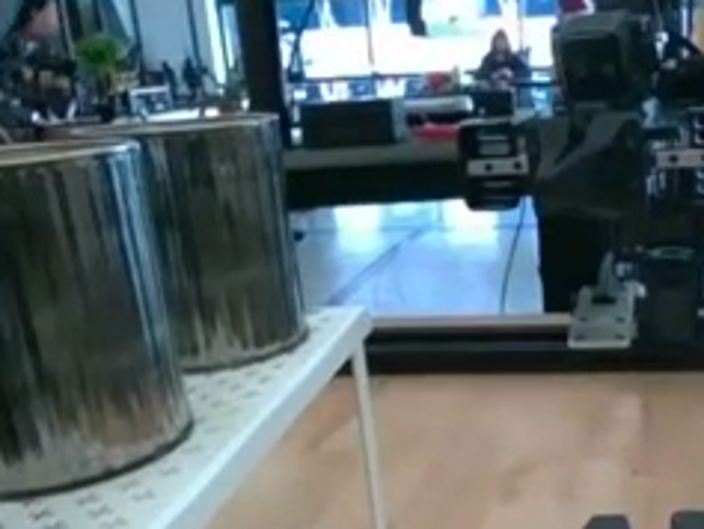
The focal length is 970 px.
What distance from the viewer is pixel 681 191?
0.554m

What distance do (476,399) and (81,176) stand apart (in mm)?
480

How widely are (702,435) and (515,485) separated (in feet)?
0.453

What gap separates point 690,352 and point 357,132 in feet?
1.807

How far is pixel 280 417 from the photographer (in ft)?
1.095

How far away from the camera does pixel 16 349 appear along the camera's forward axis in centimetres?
27.1

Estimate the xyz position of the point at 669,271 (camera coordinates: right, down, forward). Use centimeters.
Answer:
(24.8, 0.4, 72.7)

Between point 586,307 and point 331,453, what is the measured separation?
313mm

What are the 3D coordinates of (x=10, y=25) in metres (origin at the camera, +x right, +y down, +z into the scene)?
(-1.381, -0.979, 4.533)

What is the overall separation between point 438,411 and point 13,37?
4.117 metres

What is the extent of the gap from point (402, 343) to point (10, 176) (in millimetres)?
592

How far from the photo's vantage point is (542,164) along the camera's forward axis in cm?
54.4

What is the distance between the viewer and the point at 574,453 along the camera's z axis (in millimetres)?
594

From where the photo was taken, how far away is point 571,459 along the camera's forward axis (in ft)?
1.918

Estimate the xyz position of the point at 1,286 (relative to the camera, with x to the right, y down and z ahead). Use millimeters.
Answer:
(-87, 7, 268)

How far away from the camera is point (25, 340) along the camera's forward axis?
0.888 ft

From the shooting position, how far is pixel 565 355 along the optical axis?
0.753m

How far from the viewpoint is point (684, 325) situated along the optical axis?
73.2 cm
